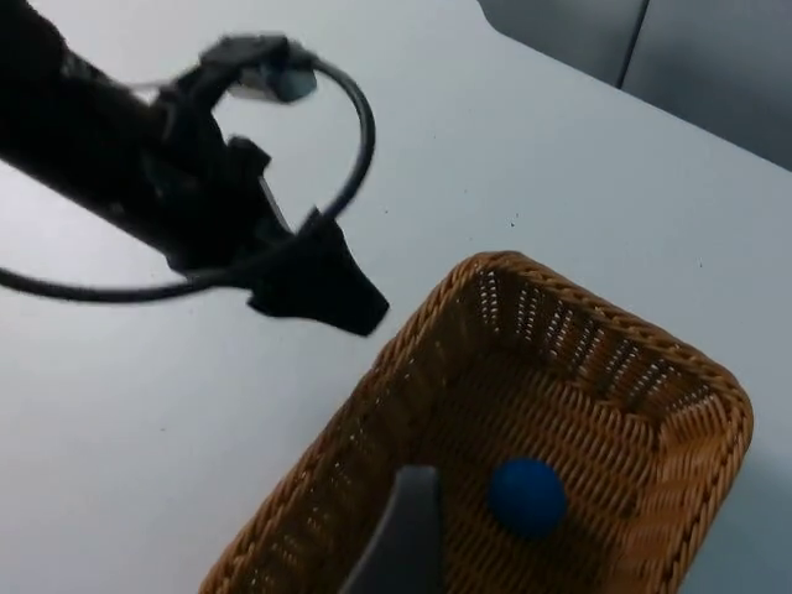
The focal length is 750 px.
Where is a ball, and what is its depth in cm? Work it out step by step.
Position in the image: (527, 495)
Endpoints: (498, 468), (557, 526)
Size in pixels = sqrt((557 - 498)^2 + (526 - 468)^2) = 83 px
Physical size: about 4.6 cm
Distance = focal length * physical size / size in pixels = 750 * 4.6 / 83 = 41.6 cm
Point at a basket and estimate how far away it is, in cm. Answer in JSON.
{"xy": [693, 371], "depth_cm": 45.3}
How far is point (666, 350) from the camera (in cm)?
45.9
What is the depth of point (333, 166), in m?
0.628
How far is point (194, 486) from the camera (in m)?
0.489
